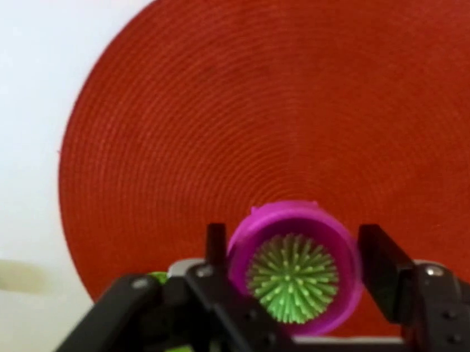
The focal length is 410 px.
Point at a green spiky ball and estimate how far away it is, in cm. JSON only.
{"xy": [292, 274], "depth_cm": 17.2}
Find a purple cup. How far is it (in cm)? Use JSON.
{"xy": [279, 218], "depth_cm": 16.6}
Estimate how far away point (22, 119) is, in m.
0.31
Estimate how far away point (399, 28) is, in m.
0.27
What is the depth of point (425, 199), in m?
0.31
